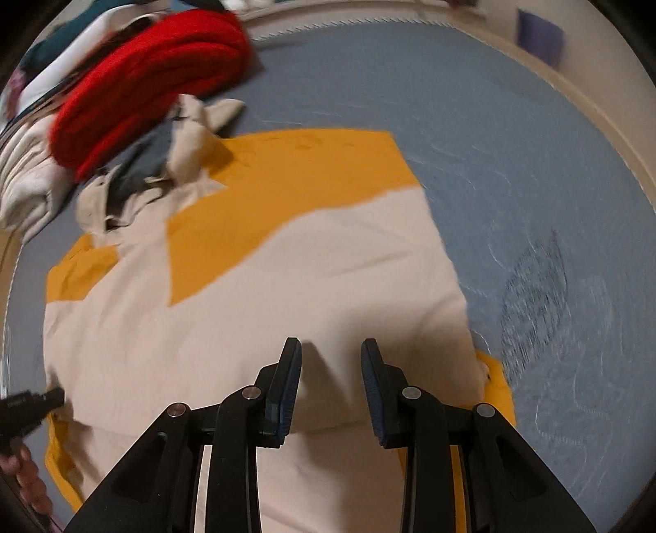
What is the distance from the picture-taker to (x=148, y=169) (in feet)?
0.790

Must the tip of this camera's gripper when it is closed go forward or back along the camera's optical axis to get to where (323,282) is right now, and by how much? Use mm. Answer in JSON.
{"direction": "forward", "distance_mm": 48}

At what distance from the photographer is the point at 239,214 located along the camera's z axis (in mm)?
203

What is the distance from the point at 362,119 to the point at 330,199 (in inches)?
6.58

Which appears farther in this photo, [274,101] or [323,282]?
[274,101]

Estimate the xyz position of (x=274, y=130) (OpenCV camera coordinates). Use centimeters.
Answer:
(-7.5, -20.1, 30.1)

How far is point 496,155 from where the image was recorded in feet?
0.785

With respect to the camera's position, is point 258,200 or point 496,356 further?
point 258,200

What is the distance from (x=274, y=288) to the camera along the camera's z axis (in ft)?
0.598

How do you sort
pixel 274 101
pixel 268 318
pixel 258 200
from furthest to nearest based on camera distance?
pixel 274 101 → pixel 258 200 → pixel 268 318

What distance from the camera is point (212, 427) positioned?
2.46 inches

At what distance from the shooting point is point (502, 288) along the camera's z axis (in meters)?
0.180

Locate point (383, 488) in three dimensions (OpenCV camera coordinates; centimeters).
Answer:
(3.7, 14.4, 12.5)

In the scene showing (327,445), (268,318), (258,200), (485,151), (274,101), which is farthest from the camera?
(274,101)

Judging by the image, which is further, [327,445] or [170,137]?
[170,137]

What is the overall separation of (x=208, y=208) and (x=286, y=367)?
181 millimetres

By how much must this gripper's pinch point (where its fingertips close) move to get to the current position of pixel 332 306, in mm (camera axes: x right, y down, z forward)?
(1, -17, 38)

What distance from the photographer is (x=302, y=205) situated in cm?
20.8

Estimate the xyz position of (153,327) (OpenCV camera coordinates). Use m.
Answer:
(-0.161, 0.046, 0.188)

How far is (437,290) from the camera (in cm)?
15.9

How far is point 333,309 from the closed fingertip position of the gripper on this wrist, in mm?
40

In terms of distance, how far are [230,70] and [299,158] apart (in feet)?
1.225

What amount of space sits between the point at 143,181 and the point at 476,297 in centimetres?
39.9

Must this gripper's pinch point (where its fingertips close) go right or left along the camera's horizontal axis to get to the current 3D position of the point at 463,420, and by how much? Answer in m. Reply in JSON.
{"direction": "right", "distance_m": 0.042}

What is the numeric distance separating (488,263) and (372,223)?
0.363 ft

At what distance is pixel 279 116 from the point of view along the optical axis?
1.040 feet

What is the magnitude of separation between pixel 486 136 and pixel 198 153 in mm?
360
